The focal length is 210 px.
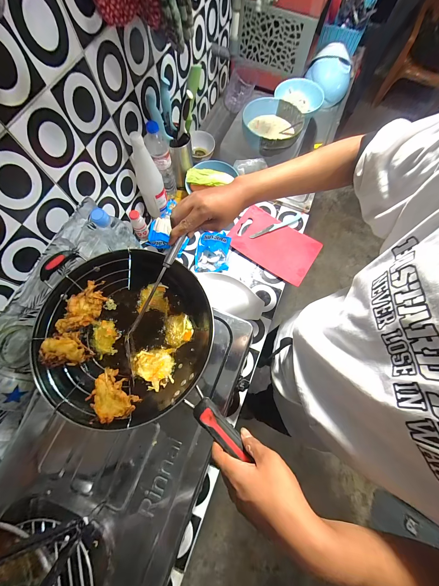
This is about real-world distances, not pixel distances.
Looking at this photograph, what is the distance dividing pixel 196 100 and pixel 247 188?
0.654 m

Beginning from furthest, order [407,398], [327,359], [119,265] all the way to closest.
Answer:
[119,265] → [327,359] → [407,398]

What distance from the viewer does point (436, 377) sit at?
18.3 centimetres

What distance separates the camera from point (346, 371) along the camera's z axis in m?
0.278

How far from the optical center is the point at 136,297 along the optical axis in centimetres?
47.5

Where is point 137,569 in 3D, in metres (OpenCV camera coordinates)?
(-0.294, 0.987, 0.763)

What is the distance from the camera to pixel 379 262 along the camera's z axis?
0.289 metres

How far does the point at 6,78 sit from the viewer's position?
0.288m

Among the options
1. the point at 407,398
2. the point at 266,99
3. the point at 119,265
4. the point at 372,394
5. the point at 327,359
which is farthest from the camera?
the point at 266,99

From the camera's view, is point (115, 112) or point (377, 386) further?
point (115, 112)

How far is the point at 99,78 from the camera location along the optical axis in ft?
1.313

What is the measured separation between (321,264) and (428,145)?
153.7cm

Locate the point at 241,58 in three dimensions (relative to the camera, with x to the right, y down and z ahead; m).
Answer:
(0.085, -0.923, 0.841)

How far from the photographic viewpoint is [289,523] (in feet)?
0.715

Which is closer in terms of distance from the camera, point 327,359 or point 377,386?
point 377,386

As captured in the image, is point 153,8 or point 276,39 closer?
point 153,8

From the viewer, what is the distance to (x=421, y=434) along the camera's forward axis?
18.9cm

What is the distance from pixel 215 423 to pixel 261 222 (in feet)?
2.026

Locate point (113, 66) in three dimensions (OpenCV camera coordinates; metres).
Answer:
(-0.205, -0.439, 0.414)

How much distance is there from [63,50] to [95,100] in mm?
80

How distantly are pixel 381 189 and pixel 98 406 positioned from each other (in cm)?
53.4

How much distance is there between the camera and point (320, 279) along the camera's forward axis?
5.327ft

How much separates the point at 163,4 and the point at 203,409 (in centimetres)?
62.5
